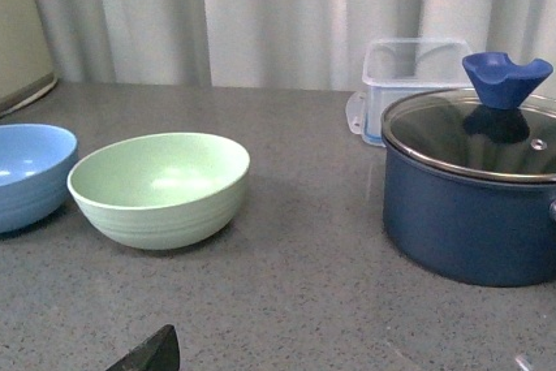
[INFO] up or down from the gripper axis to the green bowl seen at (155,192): down
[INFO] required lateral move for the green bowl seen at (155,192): left
